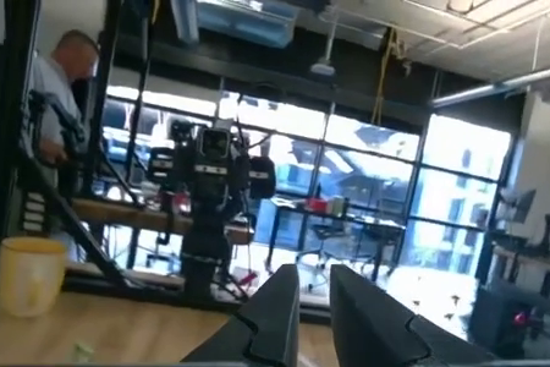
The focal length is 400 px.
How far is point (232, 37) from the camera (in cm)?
429.7
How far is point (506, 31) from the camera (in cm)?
360.7
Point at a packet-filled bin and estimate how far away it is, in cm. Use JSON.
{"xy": [31, 264], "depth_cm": 54.9}
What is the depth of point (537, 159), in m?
4.232
